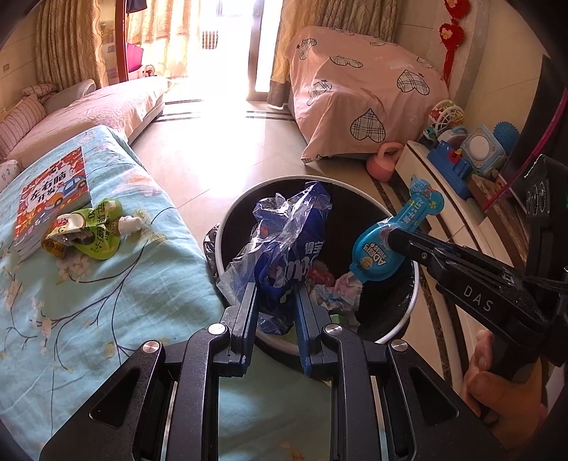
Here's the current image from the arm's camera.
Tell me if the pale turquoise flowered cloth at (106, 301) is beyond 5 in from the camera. Yes
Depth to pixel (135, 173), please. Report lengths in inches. Approximately 11 in
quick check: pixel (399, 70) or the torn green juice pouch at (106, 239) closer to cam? The torn green juice pouch at (106, 239)
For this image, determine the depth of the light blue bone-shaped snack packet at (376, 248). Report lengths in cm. Approximately 17 cm
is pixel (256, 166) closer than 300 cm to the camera Yes
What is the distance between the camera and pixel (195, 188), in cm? Approximately 102 cm
